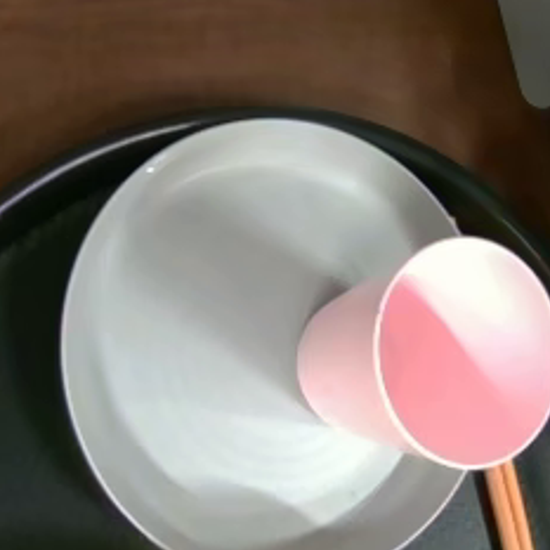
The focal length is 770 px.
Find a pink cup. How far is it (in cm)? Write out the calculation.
Pixel: (430, 359)
Opposite edges: (401, 447), (473, 239)
Size in pixels = √((473 − 401)² + (447 − 239)²) = 220 px
Actual size ≈ 7.4 cm
Distance from the camera = focal length × actual size / size in pixels = 770 × 7.4 / 220 = 25.9 cm
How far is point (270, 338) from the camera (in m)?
0.326
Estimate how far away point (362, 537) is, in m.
0.330
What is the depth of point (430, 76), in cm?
36.8
